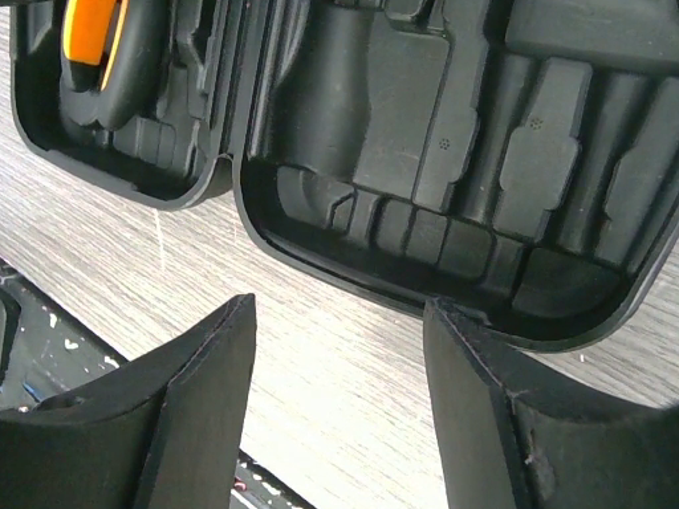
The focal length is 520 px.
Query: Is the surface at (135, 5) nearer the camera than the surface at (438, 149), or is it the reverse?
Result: The surface at (438, 149).
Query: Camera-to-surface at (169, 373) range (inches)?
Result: 3.5 in.
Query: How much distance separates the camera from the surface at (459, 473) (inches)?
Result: 4.1 in.
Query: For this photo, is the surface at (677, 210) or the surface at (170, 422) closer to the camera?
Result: The surface at (170, 422).
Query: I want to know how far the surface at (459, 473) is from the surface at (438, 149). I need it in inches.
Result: 3.9 in.
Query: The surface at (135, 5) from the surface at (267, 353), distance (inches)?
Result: 6.1 in.
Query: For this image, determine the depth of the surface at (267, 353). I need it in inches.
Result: 9.5 in.
